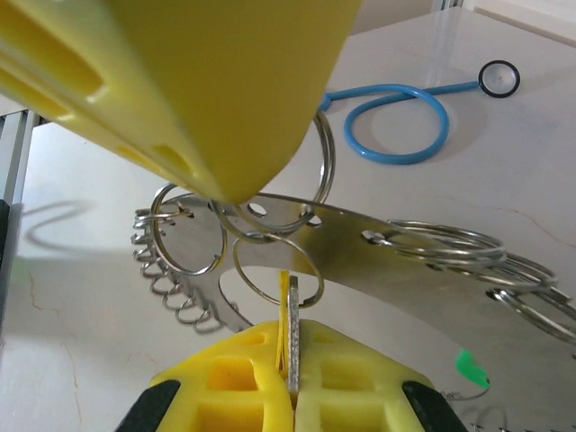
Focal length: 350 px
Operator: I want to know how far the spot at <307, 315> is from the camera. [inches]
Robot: about 9.7 inches
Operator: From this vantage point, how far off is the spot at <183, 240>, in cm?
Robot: about 12.4 centimetres
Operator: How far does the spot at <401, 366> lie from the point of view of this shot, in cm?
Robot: about 6.9 centimetres
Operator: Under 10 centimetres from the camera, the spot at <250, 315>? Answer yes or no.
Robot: no
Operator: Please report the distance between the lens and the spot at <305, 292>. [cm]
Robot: about 26.0 centimetres
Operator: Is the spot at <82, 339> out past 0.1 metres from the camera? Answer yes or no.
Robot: yes
